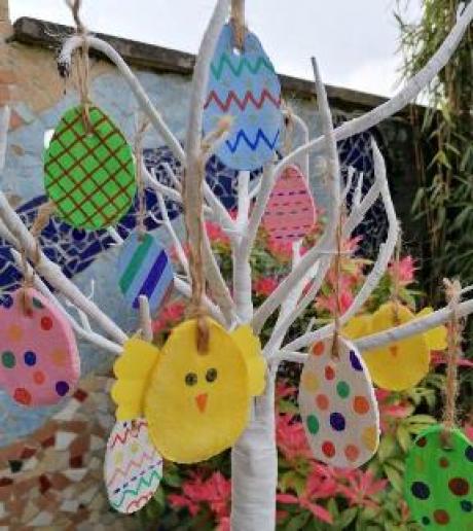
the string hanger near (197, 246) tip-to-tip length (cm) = 12.3
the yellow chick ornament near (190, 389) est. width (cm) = 8.2
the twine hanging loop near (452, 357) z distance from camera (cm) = 68.8
